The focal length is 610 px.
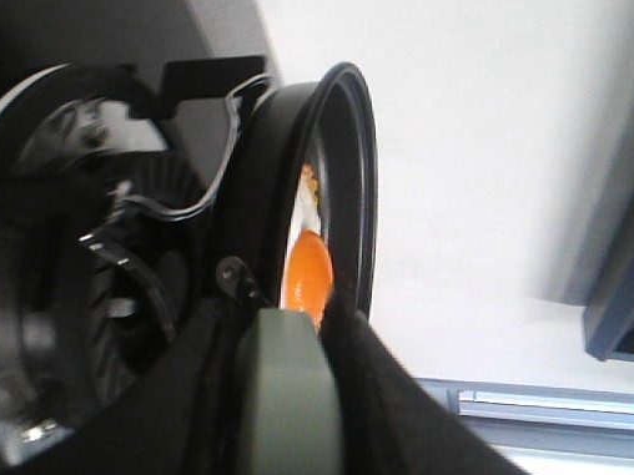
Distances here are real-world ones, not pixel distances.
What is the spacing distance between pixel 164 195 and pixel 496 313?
2.455 feet

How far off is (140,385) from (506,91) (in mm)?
479

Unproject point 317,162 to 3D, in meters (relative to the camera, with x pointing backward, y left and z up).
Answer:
(-0.277, 0.000, 0.034)

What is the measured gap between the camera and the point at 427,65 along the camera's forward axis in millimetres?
492

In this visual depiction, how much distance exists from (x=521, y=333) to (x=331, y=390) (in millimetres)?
925

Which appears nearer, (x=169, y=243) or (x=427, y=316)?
(x=169, y=243)

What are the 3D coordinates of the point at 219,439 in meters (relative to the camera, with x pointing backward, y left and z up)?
(-0.089, 0.014, -0.029)

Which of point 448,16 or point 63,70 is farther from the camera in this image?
point 448,16

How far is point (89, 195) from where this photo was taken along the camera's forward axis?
0.482ft

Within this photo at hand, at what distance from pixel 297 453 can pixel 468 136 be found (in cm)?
51.7

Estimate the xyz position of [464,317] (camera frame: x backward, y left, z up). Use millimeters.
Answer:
(-934, -220, -118)

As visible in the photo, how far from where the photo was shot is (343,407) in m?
0.095

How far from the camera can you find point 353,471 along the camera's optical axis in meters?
0.085

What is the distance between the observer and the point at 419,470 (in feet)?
0.226

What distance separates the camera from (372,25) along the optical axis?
463 millimetres

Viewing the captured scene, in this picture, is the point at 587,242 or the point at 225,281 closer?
the point at 225,281

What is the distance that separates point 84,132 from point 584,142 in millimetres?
461

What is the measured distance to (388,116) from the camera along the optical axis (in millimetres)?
555

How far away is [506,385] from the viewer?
1180 mm

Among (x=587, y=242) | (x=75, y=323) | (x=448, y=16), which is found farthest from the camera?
(x=587, y=242)

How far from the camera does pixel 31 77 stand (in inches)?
8.04

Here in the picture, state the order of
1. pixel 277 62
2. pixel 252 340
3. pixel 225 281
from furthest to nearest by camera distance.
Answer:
pixel 277 62 → pixel 225 281 → pixel 252 340

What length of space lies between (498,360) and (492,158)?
0.572m
